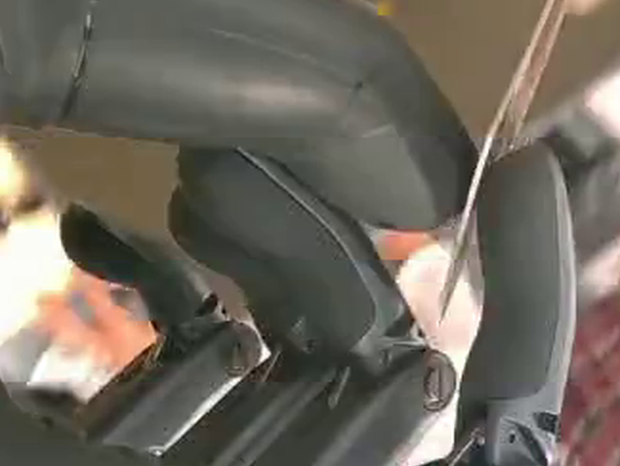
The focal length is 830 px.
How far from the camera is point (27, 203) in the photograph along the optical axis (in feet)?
2.011

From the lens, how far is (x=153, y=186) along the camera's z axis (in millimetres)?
460

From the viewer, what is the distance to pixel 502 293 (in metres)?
0.130

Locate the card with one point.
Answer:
[527,44]

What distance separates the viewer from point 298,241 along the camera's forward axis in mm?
127
